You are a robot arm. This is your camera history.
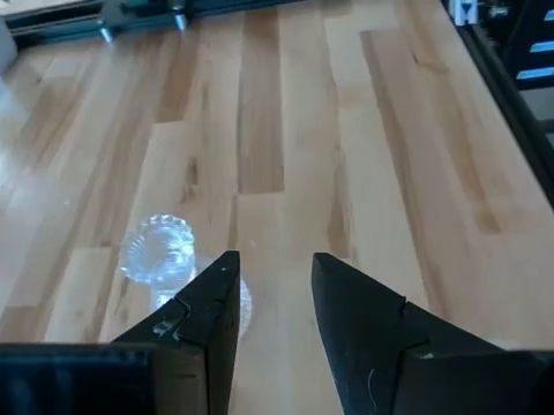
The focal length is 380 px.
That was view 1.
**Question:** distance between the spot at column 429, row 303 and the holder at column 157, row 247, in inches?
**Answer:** 6.9

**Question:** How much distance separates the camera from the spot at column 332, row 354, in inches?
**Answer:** 3.6

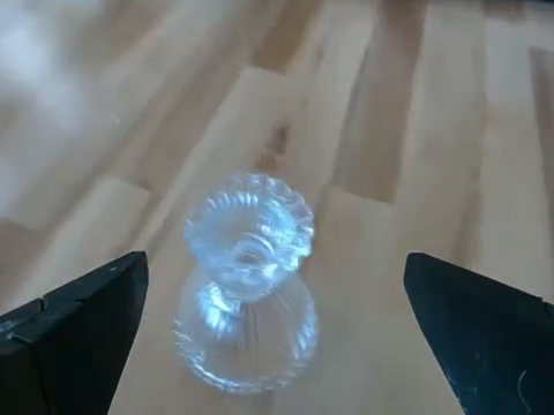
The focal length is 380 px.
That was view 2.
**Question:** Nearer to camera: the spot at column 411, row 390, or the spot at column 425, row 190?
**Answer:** spot at column 411, row 390

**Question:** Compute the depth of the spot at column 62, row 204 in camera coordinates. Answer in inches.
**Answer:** 8.8

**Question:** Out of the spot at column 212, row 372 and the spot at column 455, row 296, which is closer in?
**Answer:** spot at column 455, row 296

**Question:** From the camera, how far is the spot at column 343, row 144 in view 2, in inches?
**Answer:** 10.7

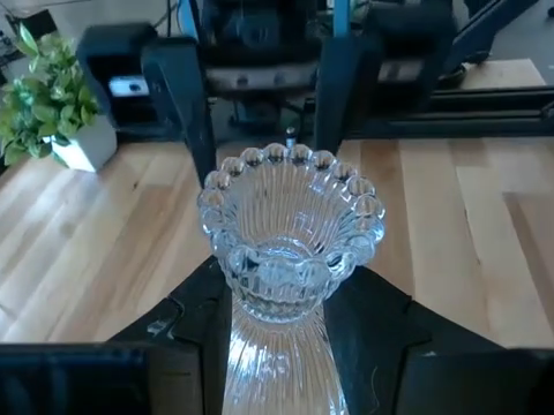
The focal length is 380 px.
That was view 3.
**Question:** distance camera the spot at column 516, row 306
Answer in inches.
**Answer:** 12.0

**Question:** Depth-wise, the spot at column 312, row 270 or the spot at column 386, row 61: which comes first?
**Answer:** spot at column 312, row 270

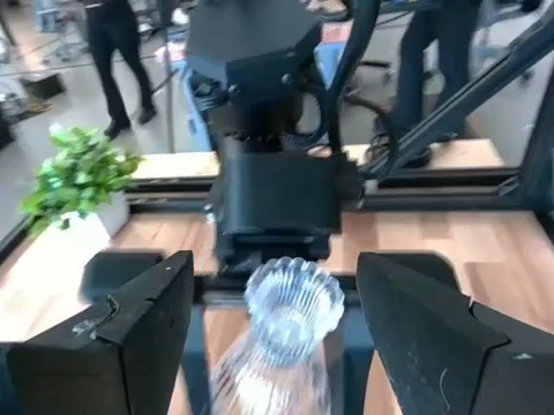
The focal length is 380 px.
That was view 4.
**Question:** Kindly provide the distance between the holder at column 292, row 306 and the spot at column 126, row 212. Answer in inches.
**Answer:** 18.8

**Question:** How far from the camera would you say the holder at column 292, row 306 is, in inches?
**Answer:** 6.3

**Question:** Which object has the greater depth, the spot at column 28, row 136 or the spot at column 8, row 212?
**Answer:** spot at column 28, row 136

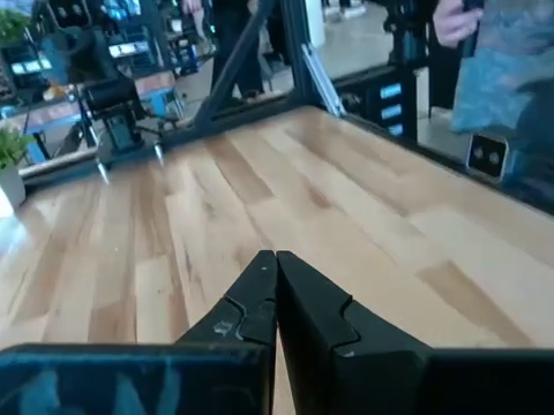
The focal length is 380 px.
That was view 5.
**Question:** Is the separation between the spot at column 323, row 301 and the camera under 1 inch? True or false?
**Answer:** false

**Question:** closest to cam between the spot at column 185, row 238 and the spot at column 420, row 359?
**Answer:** spot at column 420, row 359

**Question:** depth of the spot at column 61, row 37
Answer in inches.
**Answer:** 16.9

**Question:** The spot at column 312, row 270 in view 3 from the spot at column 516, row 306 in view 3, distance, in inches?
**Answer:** 11.5

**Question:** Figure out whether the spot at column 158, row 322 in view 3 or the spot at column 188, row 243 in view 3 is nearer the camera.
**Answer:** spot at column 158, row 322 in view 3

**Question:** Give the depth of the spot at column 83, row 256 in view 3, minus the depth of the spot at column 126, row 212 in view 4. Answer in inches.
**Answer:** -7.3

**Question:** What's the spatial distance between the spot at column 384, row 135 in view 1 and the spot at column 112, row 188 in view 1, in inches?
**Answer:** 9.9

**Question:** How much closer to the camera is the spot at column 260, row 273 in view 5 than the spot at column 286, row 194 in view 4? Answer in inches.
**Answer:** 2.7

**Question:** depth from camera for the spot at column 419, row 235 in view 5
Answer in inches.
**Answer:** 13.9

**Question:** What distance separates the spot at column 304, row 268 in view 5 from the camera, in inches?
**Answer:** 3.7

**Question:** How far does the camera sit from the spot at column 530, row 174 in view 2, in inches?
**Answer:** 10.5

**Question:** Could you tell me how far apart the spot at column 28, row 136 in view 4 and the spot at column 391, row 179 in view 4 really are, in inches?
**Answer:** 143.1

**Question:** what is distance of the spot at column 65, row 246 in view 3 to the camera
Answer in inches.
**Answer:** 15.6

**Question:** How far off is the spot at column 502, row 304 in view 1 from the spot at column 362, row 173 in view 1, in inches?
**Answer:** 5.3

